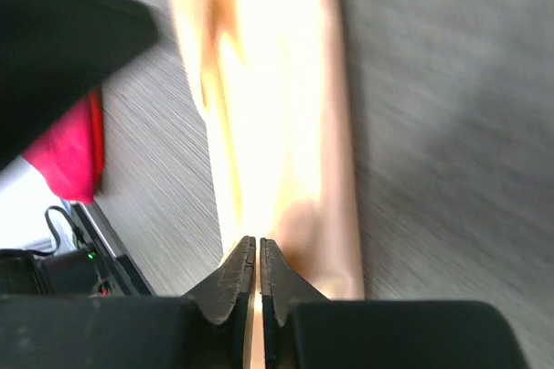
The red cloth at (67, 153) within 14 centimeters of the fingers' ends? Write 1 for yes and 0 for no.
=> 0
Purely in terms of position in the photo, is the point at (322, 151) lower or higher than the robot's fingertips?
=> higher
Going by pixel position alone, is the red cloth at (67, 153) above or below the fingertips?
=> above
